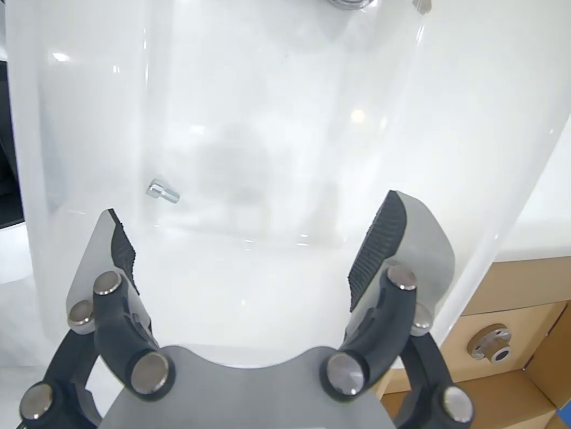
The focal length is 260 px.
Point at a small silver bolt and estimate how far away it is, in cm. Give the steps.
Pixel: (162, 191)
Edges: (149, 184), (178, 201)
Size in the image = √((178 − 149)² + (201 − 184)²) = 34 px
True size ≈ 2.4 cm
Distance from the camera = focal length × true size / size in the image = 260 × 2.4 / 34 = 18.4 cm
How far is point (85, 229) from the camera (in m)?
0.195
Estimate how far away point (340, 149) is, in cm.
19.3
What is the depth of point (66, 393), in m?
0.063
